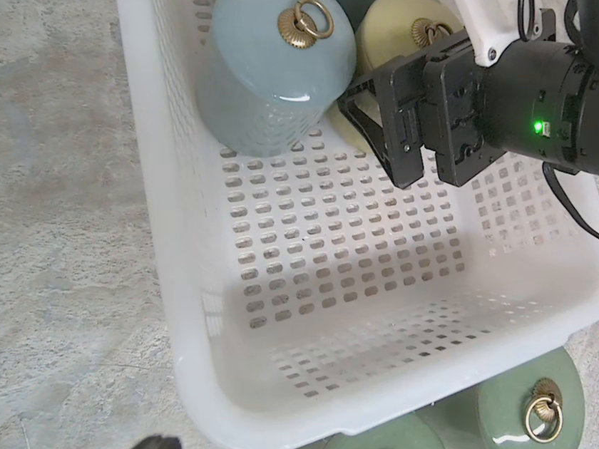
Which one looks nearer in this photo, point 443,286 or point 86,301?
point 86,301

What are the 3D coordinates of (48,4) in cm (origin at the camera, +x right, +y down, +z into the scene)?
(-14.8, -12.8, 32.4)

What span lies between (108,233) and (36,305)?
4.7cm

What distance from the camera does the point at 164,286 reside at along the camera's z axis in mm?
213

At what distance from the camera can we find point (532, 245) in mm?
320

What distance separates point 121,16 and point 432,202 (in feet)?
0.780

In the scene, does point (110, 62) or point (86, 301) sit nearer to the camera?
point (86, 301)

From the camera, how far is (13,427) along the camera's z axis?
285 mm

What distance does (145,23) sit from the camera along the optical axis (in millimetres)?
229

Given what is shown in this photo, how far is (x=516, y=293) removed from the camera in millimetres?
311

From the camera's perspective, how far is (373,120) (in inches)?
10.52

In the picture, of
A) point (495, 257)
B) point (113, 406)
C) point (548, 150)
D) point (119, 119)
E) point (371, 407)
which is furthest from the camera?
point (495, 257)

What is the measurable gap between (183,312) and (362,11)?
223 millimetres

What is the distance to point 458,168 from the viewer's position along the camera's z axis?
0.741 feet

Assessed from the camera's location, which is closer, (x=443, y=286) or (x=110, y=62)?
(x=110, y=62)

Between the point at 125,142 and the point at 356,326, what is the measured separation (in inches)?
7.00

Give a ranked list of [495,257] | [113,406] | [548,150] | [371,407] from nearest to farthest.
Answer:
1. [548,150]
2. [371,407]
3. [113,406]
4. [495,257]

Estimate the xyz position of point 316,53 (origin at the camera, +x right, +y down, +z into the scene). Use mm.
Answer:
(10, -86, 256)

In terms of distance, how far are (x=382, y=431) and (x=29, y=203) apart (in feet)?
0.729

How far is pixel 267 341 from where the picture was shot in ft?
1.038

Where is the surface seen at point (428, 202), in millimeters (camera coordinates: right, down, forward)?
(102, -16, 364)

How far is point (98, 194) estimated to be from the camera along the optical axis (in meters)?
0.313

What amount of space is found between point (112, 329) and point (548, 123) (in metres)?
0.253
